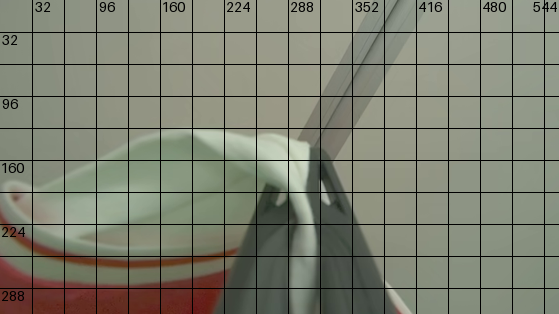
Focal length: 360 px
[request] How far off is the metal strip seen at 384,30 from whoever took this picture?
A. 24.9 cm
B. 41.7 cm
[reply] B. 41.7 cm
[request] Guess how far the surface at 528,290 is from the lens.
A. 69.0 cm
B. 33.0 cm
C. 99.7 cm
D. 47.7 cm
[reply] A. 69.0 cm
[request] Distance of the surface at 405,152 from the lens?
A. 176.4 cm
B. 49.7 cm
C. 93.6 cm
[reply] B. 49.7 cm
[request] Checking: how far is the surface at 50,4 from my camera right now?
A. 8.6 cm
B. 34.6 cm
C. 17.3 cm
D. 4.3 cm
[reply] B. 34.6 cm
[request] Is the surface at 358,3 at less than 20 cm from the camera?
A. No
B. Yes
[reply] A. No
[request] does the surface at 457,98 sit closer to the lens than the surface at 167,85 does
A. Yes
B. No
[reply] B. No
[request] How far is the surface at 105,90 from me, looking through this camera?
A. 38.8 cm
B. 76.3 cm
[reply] A. 38.8 cm
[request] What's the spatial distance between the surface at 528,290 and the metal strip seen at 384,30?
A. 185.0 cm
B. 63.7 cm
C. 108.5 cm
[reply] B. 63.7 cm
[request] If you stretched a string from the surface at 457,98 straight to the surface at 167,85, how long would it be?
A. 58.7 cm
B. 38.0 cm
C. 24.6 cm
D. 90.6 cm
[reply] B. 38.0 cm
